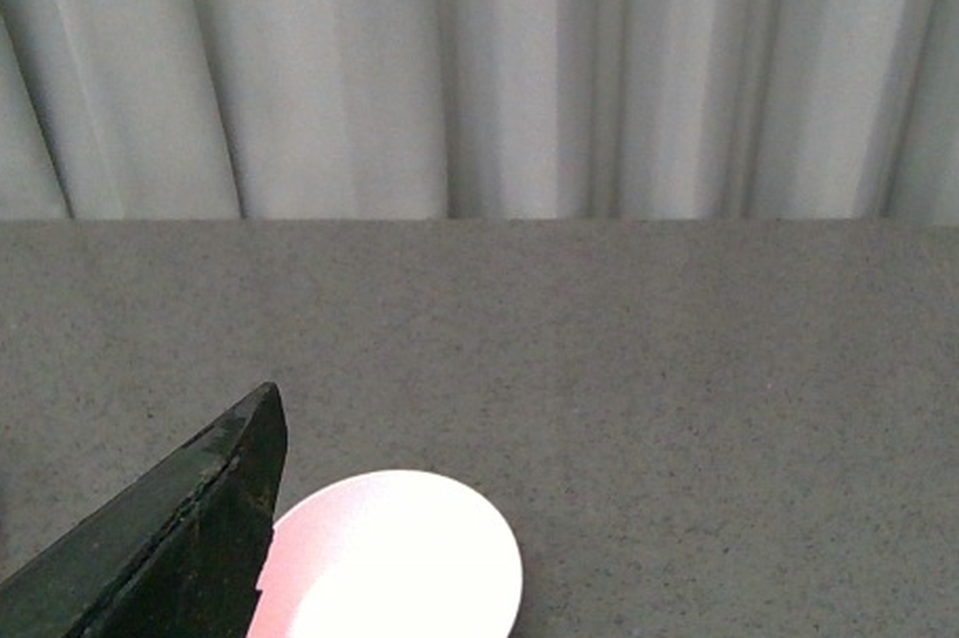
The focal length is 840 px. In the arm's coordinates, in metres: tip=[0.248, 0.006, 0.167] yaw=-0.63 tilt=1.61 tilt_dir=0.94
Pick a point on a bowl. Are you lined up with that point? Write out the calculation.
Bowl: pixel (380, 586)
Going straight down, the gripper lands: below the image
Gap right in the image ~ -0.092 m
Gap up in the image ~ 0.197 m
Image right, in the arm's axes = (cos(yaw), sin(yaw)) = (cos(-0.63), sin(-0.63)) = (0.808, -0.589)
Image up, in the arm's axes = (-sin(yaw), cos(yaw)) = (0.589, 0.808)
Move = gap right * image right + gap up * image up = -0.092 * (0.808, -0.589) + 0.197 * (0.589, 0.808) = (0.042, 0.213) m
Target = tip + move = (0.248, 0.006) + (0.042, 0.213) = (0.290, 0.219) m
Distance to move = sqrt(0.042**2 + 0.213**2) = 0.217 m
Lined up (within 0.02 m)? 0.217 >= 0.02, so no
